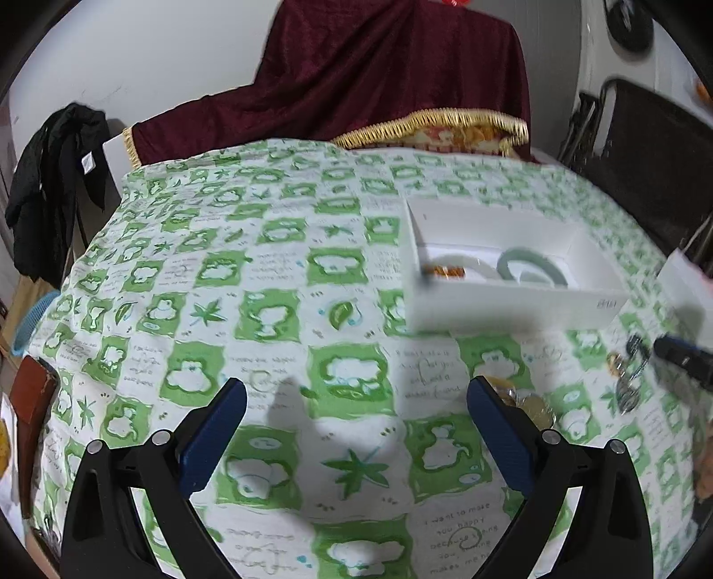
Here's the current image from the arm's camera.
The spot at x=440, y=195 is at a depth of 11 in.
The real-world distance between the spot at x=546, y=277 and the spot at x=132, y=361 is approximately 13 in.
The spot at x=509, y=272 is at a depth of 8 in.
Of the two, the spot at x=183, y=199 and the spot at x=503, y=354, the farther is the spot at x=183, y=199.
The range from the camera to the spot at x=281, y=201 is 11 in.
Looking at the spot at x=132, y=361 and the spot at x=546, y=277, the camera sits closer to the spot at x=132, y=361.
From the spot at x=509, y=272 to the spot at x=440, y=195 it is 6 in.
